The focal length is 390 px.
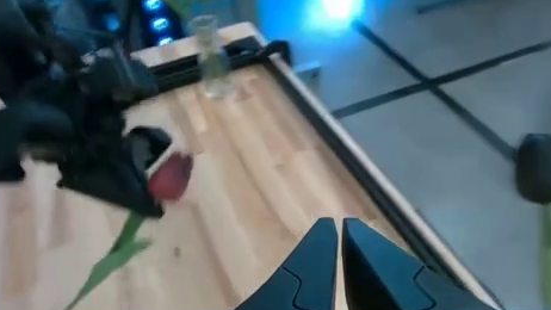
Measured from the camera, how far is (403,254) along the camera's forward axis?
3.09 inches

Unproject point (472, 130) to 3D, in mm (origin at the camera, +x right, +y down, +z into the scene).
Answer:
(953, -119, 1803)

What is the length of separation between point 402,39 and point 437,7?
528mm

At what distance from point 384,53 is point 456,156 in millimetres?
916

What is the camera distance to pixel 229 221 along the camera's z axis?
1.825 ft

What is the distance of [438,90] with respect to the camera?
205.0 centimetres

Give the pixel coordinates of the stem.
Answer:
(109, 265)

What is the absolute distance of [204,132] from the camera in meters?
0.69

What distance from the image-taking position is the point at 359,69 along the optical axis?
2.25m

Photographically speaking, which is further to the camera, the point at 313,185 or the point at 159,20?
the point at 159,20

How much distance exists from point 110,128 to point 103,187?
0.179 feet

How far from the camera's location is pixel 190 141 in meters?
0.68

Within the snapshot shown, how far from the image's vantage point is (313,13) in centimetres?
279.2

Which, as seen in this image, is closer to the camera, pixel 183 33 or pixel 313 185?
pixel 313 185

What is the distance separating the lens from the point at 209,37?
0.69 metres

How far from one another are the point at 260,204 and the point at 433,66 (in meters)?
1.98

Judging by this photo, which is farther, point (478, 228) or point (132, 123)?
point (478, 228)

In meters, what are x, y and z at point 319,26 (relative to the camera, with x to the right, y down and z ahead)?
(0.298, -0.865, 2.646)
